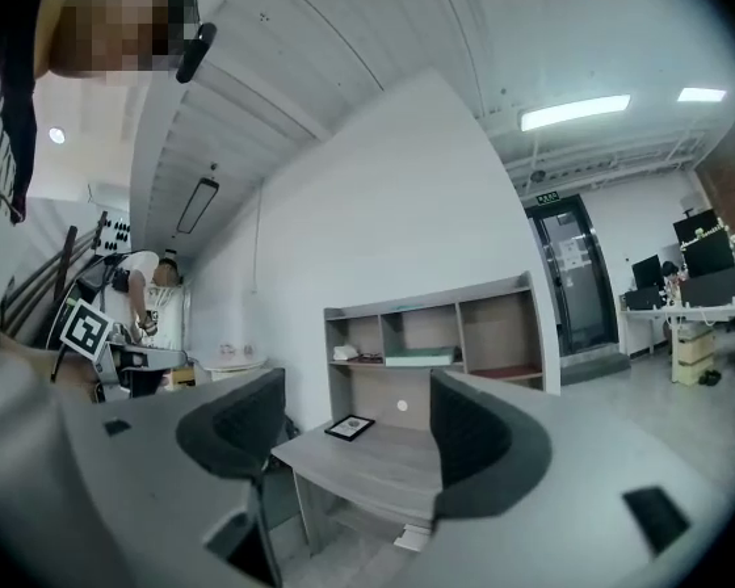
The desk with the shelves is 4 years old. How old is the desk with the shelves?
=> 4 years
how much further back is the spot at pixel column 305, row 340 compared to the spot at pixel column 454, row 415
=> I'd say 114.1 centimetres.
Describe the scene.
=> A wide-angle view from a gripper shows an indoor workspace with white walls and a gray desk with shelves between the dark-padded jaws. A person in a white top is at the left, near a black-and-white square marker. On the right there is a dark-framed glass door and a desk with monitors.
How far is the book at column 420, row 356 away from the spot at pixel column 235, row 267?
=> Straight line: 209.1 centimetres.
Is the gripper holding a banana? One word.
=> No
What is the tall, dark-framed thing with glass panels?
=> It is a door.
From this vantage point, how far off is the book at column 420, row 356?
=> It's about 67.6 centimetres away.
